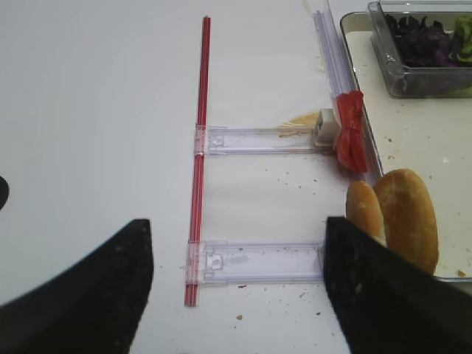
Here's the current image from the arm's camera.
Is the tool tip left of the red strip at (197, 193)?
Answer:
No.
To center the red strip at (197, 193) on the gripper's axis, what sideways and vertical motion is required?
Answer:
1.6in to the left, 3.8in down.
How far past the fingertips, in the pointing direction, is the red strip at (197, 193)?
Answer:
9.0in.
